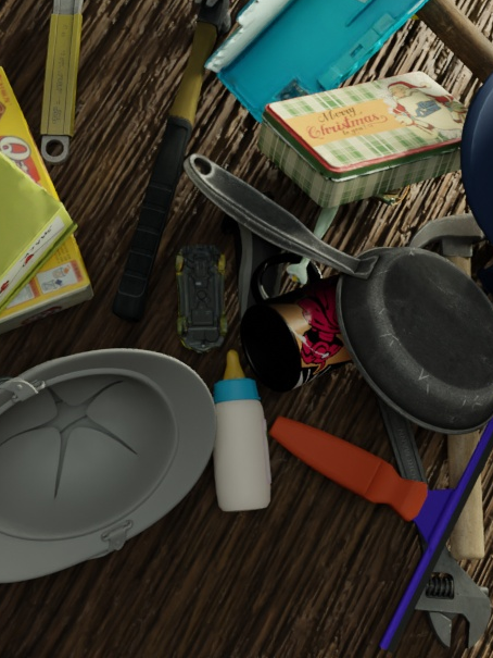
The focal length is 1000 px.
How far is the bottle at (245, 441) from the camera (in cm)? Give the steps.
Edges: (233, 349), (244, 511)
Physical span across the view ≈ 14.9 cm
Span in pixels = √((244 − 233)² + (511 − 349)²) = 162 px
Depth = focal length × physical span ÷ span in pixels = 1000 × 14.9 ÷ 162 = 92.0 cm
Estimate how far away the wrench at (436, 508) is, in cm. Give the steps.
Edges: (492, 397), (445, 642)
Physical span across the view ≈ 23.7 cm
Span in pixels = √((492 − 445)² + (642 − 397)²) = 249 px
Depth = focal length × physical span ÷ span in pixels = 1000 × 23.7 ÷ 249 = 95.2 cm
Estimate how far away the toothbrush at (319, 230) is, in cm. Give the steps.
Edges: (339, 206), (294, 281)
Physical span across the view ≈ 8.2 cm
Span in pixels = √((339 − 294)² + (281 − 206)²) = 87 px
Depth = focal length × physical span ÷ span in pixels = 1000 × 8.2 ÷ 87 = 94.3 cm
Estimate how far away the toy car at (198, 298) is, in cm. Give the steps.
Edges: (200, 244), (202, 352)
Physical span across the view ≈ 10.3 cm
Span in pixels = √((202 − 200)² + (352 − 244)²) = 108 px
Depth = focal length × physical span ÷ span in pixels = 1000 × 10.3 ÷ 108 = 95.4 cm
